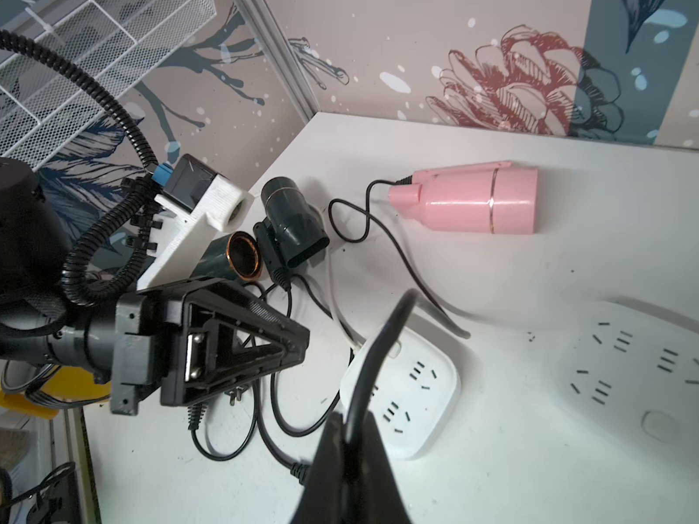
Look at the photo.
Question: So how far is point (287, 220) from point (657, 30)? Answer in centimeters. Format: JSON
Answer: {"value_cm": 44.2}

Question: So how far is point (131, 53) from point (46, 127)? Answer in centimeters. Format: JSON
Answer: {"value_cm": 14.7}

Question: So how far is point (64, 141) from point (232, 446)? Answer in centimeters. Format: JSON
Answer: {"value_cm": 45.6}

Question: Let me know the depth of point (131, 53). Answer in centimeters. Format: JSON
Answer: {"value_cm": 41.9}

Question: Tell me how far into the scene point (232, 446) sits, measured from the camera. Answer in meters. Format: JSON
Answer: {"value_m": 0.352}

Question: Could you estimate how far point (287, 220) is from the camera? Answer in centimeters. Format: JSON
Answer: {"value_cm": 43.0}

